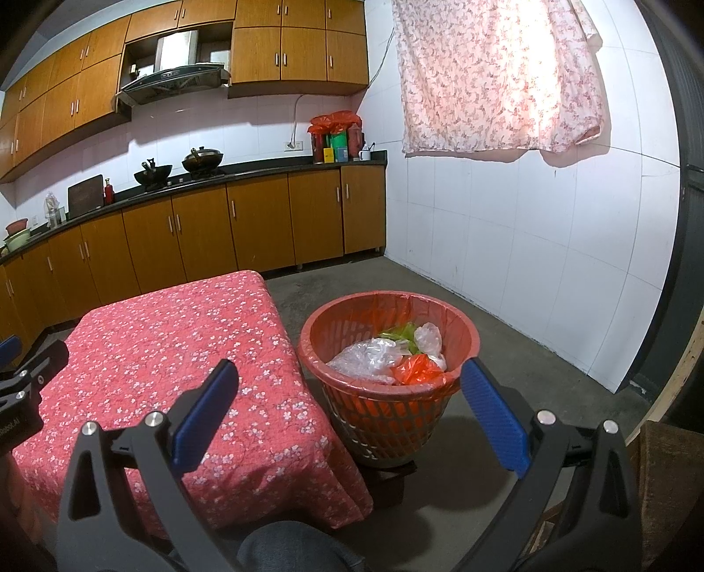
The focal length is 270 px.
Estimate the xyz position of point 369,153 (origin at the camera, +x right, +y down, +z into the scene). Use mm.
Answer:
(154, -1079, 1979)

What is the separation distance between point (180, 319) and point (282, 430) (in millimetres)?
352

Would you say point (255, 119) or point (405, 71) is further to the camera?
point (255, 119)

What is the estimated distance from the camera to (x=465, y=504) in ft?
1.530

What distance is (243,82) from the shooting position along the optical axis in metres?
1.403

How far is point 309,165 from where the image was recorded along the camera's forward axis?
1693 millimetres

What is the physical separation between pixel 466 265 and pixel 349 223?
92.5 centimetres

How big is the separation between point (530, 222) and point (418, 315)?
0.885 metres

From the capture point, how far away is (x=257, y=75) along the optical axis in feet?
4.615

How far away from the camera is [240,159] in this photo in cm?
192.7

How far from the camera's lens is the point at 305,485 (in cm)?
22.9

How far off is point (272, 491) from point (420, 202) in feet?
5.666

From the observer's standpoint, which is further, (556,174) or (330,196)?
(330,196)

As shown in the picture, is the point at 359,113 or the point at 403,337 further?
the point at 359,113

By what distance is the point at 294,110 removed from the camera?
1940 millimetres

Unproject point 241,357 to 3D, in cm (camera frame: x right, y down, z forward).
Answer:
(-15.7, 10.0, 35.9)

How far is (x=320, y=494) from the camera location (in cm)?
23.8
